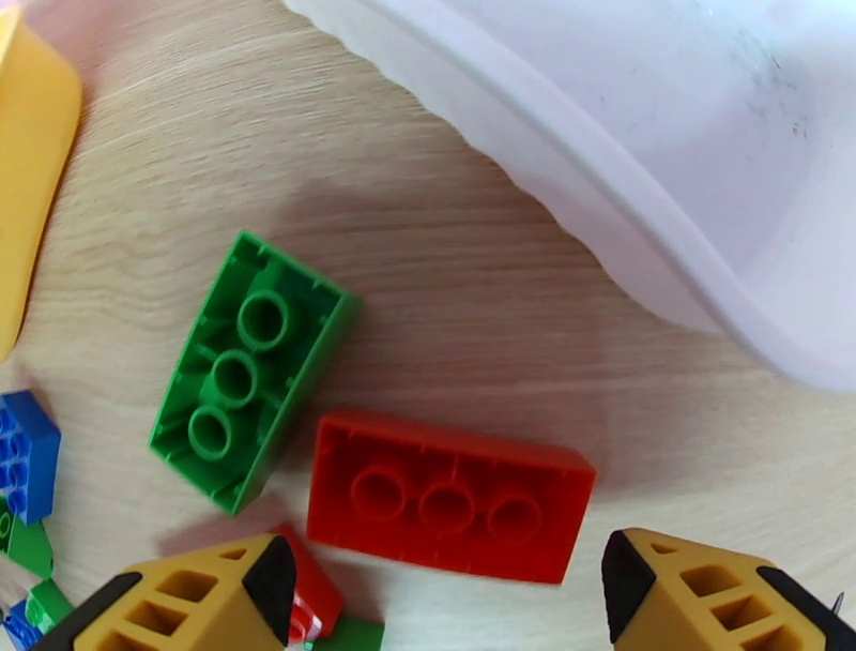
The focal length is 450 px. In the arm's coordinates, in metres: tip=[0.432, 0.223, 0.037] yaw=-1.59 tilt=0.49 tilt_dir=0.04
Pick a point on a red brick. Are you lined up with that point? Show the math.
Red brick: at (449, 498)
Where the gripper would land: (452, 548)
Offset right in the picture ≈ 0.000 m
Offset up in the picture ≈ 0.012 m
Picture right, in the arm's axes = (cos(yaw), sin(yaw)) = (cos(-1.59), sin(-1.59)) = (-0.019, -1.000)
Picture up, in the arm's axes = (-sin(yaw), cos(yaw)) = (1.000, -0.019)
Move = offset right · picture right + offset up · picture up = 0.000 · (-0.019, -1.000) + 0.012 · (1.000, -0.019) = (0.012, 0.000) m
New position = tip + move = (0.432, 0.223) + (0.012, 0.000) = (0.444, 0.223) m
Distance to move = √(0.012² + 0.000²) = 0.012 m
Lined up (within 0.02 m)? 0.012 < 0.02, so yes
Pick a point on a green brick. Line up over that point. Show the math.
Green brick: at (253, 369)
Where the gripper would land: (452, 548)
Offset right in the picture ≈ -0.046 m
Offset up in the picture ≈ 0.042 m
Picture right, in the arm's axes = (cos(yaw), sin(yaw)) = (cos(-1.59), sin(-1.59)) = (-0.019, -1.000)
Picture up, in the arm's axes = (-sin(yaw), cos(yaw)) = (1.000, -0.019)
Move = offset right · picture right + offset up · picture up = -0.046 · (-0.019, -1.000) + 0.042 · (1.000, -0.019) = (0.043, 0.045) m
New position = tip + move = (0.432, 0.223) + (0.043, 0.045) = (0.475, 0.268) m
Distance to move = √(0.043² + 0.045²) = 0.062 m
Lined up before the move (within 0.02 m)? 0.062 ≥ 0.02, so no
